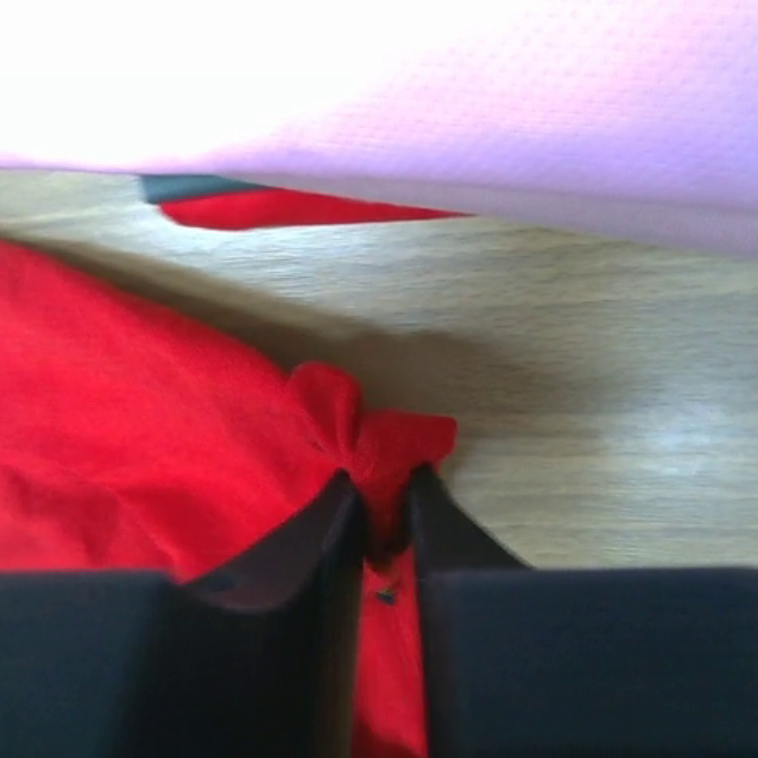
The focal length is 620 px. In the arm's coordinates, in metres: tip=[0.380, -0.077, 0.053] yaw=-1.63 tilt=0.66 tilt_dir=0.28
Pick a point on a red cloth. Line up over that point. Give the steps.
Red cloth: pixel (89, 430)
Going straight down, the gripper lands at: (424, 414)
Gap right in the picture ≈ -0.112 m
Gap up in the picture ≈ -0.011 m
Picture right, in the arm's axes = (cos(yaw), sin(yaw)) = (cos(-1.63), sin(-1.63)) = (-0.059, -0.998)
Picture up, in the arm's axes = (-sin(yaw), cos(yaw)) = (0.998, -0.059)
Move = gap right × picture right + gap up × picture up = -0.112 × (-0.059, -0.998) + (-0.011) × (0.998, -0.059) = (-0.004, 0.112) m
Target = tip + move = (0.380, -0.077) + (-0.004, 0.112) = (0.376, 0.035) m
Length of the move = √((-0.004)² + 0.112²) = 0.112 m
Lined up already (within 0.02 m)? 0.112 ≥ 0.02, so no
